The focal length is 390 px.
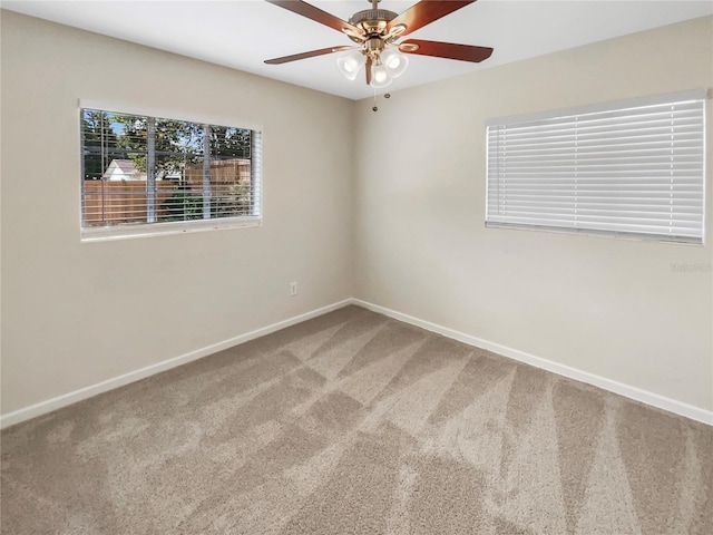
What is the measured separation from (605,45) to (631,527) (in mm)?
2623

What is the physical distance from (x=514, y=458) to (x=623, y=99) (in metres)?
2.21

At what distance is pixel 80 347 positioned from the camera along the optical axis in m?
2.45

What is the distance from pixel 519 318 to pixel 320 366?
160 centimetres

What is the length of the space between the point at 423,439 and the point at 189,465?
47.4 inches

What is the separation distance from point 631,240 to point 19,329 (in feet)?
12.2

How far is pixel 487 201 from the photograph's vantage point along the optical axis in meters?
3.11

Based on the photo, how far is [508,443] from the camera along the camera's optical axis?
2076mm

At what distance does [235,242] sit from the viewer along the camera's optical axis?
3234 mm

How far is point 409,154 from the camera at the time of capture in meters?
3.59

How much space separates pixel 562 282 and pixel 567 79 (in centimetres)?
138

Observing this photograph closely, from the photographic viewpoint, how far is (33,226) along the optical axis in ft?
7.24

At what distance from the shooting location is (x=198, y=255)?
2996 millimetres

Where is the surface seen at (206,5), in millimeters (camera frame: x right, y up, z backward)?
(-776, 1359, -1995)

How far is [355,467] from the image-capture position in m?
1.88

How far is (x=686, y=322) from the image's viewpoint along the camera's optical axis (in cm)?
229

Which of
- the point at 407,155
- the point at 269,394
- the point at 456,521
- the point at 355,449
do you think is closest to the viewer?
the point at 456,521

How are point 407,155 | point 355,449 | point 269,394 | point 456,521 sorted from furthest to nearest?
point 407,155, point 269,394, point 355,449, point 456,521

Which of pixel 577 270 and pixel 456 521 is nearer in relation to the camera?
pixel 456 521

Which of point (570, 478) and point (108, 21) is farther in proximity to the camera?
point (108, 21)

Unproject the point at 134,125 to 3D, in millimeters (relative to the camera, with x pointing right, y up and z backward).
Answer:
(-1492, 954, -2586)

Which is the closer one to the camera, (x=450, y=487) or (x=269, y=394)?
(x=450, y=487)

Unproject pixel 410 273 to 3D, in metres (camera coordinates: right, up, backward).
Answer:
(0.53, -0.06, -3.77)
